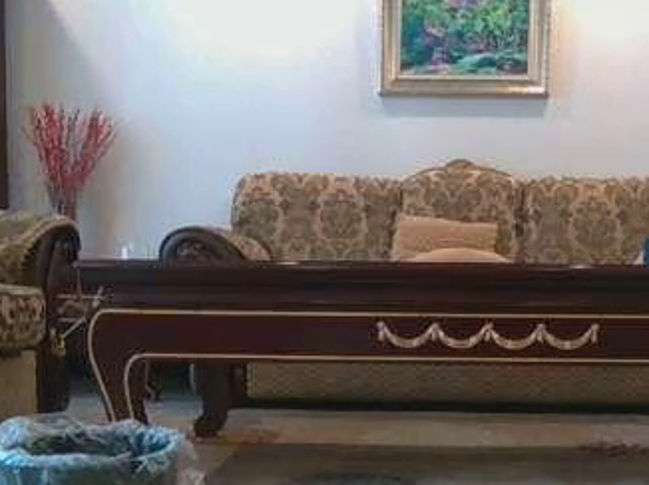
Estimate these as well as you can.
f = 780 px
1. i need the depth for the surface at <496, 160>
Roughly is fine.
3.7 m
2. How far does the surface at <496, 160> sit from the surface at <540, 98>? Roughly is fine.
0.4 m
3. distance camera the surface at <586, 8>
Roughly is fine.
3.7 m
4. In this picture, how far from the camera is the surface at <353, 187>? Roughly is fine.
3.5 m
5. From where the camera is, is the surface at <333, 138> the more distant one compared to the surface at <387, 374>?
Yes
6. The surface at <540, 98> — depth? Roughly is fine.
3.7 m
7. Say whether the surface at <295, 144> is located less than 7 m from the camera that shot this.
Yes
